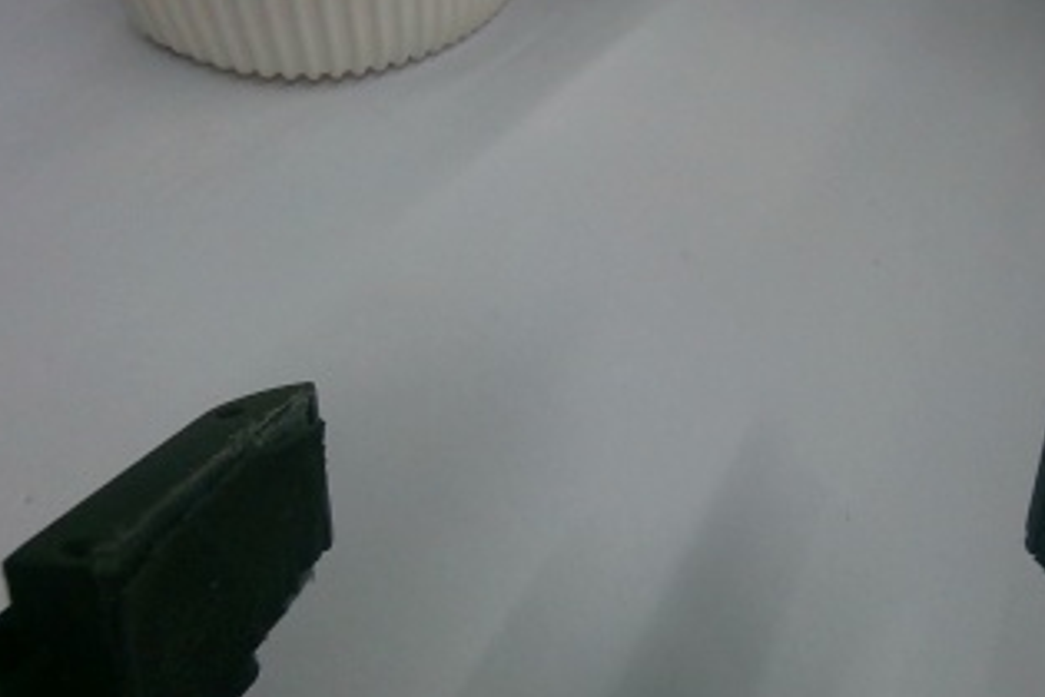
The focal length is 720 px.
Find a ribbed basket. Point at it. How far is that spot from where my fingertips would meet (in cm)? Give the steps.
Where the fingertips would meet: at (675, 409), depth: about 11.4 cm
Ribbed basket: at (273, 21), depth: about 21.4 cm
Forward = object depth - fingertip depth = 21.4 - 11.4 = 10.0 cm
Right of the fingertips: about -11.1 cm
Down from the fingertips: about -10.9 cm
Total distance = sqrt(forward^2 + right^2 + down^2) = sqrt(10.0^2 + (-11.1)^2 + (-10.9)^2) = 18.5 cm
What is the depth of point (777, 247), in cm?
22.1
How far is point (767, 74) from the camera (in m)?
0.281
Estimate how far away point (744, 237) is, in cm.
22.2
